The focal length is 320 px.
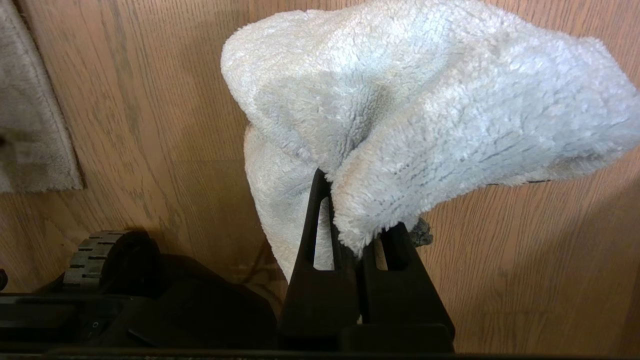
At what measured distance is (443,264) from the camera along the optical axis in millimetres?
547

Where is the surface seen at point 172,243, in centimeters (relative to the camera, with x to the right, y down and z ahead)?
(-24.9, 10.5, 53.2)

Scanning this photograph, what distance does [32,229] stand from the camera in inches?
20.75

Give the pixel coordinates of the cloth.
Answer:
(425, 110)

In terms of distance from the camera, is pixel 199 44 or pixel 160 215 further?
pixel 160 215

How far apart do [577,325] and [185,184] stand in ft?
2.398

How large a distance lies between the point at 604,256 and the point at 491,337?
0.239 m

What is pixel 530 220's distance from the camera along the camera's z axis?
507mm

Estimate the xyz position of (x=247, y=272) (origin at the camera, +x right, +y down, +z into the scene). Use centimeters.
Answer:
(-12.8, 15.9, 55.2)

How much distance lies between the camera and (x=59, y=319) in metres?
0.329

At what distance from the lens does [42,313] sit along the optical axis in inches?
13.19

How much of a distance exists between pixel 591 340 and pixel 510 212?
335 mm

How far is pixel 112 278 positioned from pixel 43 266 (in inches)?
9.74

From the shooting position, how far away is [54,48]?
16.27 inches

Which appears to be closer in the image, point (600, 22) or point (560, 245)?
point (600, 22)

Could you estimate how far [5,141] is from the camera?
17.46 inches

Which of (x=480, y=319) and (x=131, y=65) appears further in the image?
(x=480, y=319)

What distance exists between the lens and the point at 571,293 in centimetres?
55.3
